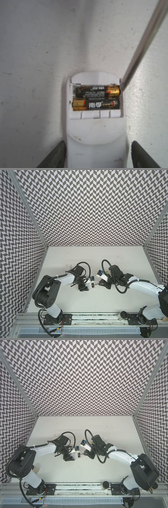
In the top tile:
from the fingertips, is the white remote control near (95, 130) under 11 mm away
nope
